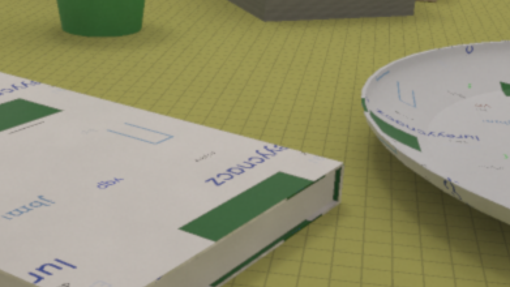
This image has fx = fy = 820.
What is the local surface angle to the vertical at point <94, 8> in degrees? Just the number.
8
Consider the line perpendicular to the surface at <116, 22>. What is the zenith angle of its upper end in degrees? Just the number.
82
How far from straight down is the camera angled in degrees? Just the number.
70
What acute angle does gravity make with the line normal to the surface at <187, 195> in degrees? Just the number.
0
